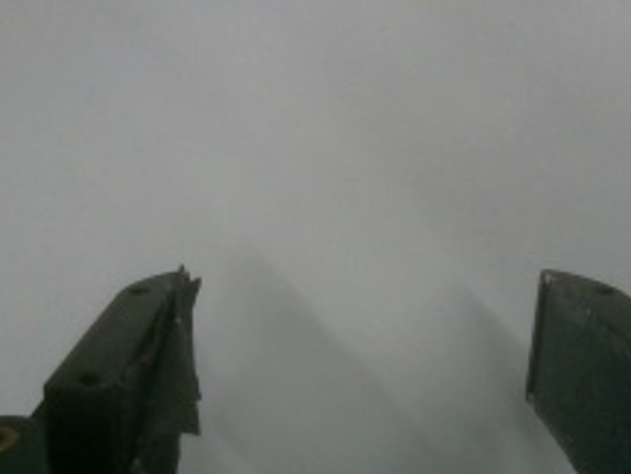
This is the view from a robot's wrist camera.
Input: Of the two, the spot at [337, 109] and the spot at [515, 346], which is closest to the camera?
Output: spot at [515, 346]
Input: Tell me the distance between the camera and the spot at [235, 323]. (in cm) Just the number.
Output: 12
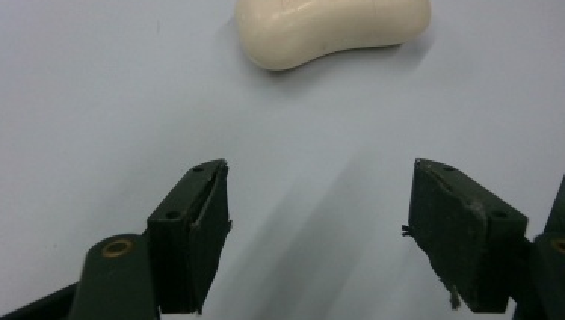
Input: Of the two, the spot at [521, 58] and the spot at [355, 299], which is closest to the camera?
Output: spot at [355, 299]
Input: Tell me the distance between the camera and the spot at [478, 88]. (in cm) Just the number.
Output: 16
